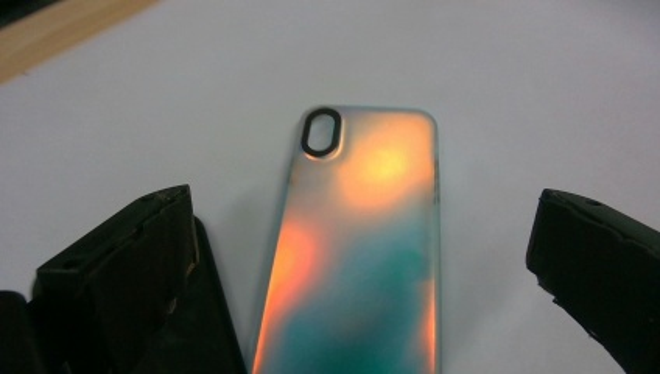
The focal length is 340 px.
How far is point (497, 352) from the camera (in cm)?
14.0
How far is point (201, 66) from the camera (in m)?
0.222
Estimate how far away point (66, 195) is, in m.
0.181
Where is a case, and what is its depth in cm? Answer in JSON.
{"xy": [358, 257], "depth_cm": 15.5}
